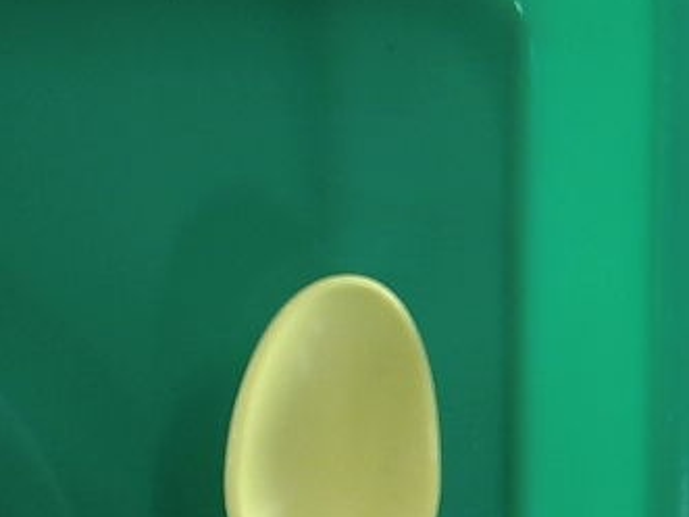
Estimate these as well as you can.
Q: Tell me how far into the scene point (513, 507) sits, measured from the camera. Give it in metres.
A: I'd estimate 0.169 metres.
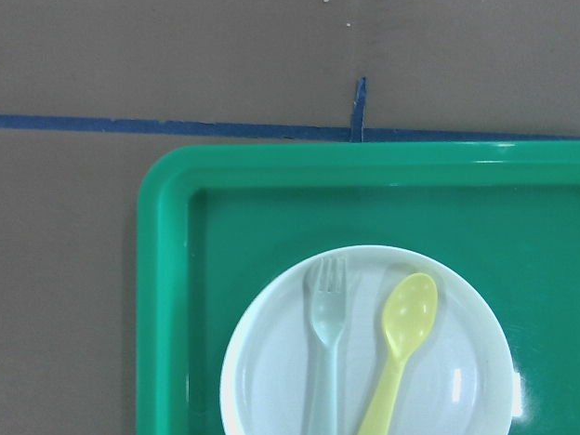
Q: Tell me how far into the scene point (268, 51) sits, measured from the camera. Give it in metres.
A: I'd estimate 0.297 metres.
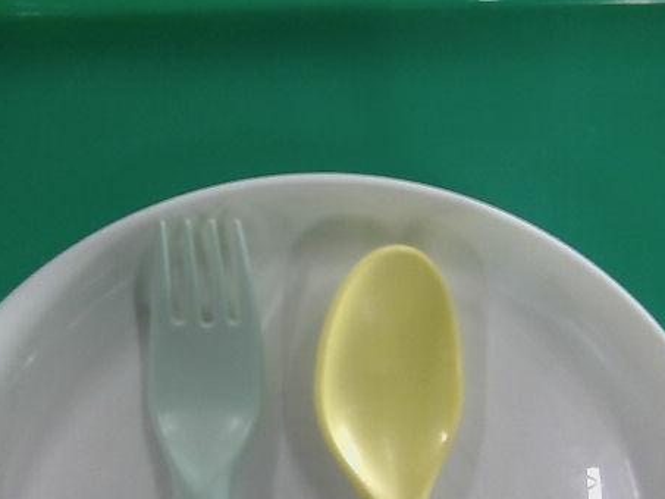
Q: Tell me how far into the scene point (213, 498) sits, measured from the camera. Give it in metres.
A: I'd estimate 0.146 metres.
